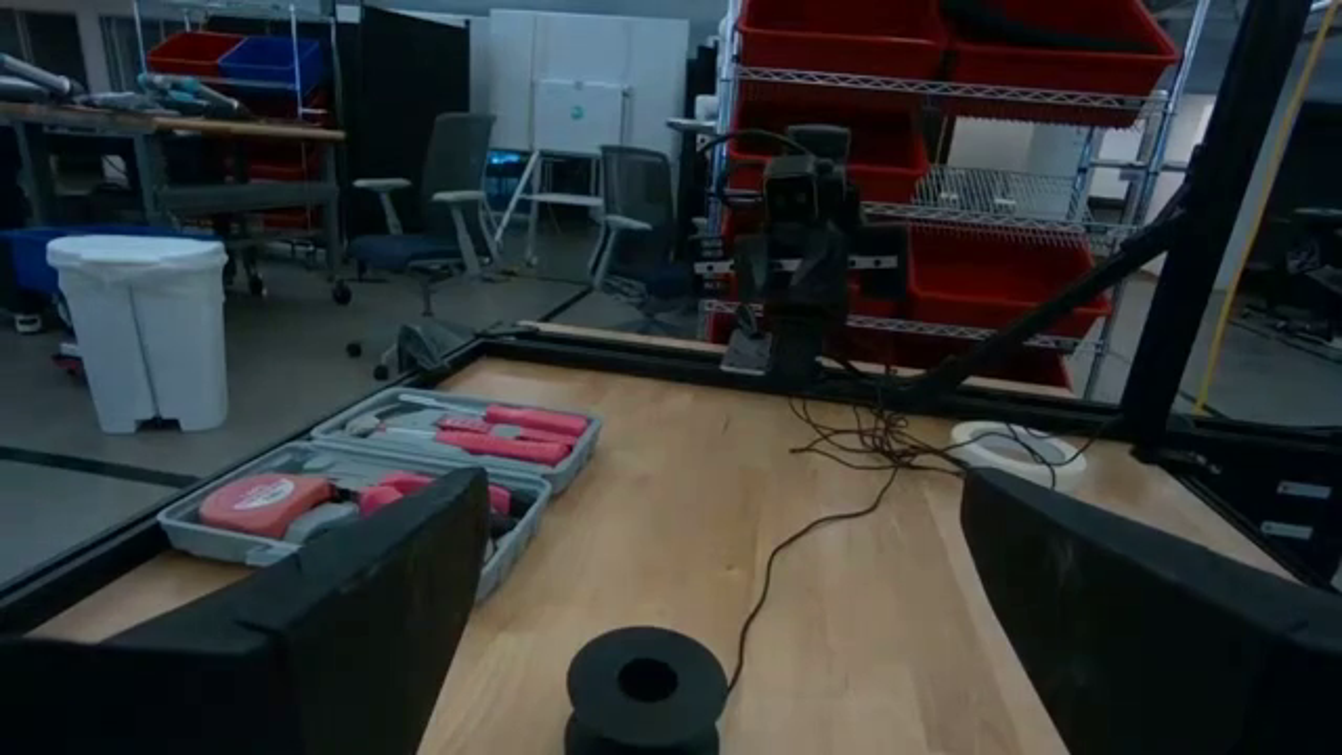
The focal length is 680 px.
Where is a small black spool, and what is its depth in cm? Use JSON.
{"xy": [644, 674], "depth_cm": 31.0}
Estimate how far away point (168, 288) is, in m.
2.206
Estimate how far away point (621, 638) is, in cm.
32.4
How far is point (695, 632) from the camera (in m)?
0.385
